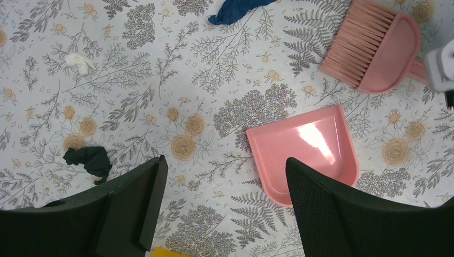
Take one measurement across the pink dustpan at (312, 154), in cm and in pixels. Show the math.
Real span ≈ 14.1 cm
Endpoints: (258, 171), (352, 143)
Span in pixels = sqrt((352 - 258)^2 + (171 - 143)^2) = 98 px
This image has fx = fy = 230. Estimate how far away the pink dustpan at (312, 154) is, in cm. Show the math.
Depth = focal length * real span / span in pixels = 230 * 14.1 / 98 = 33.1 cm
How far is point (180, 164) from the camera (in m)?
0.369
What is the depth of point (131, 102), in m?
0.365
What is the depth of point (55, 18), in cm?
36.2
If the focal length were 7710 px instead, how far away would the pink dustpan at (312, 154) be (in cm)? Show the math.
Depth = focal length * real span / span in pixels = 7710 * 14.1 / 98 = 1109.3 cm
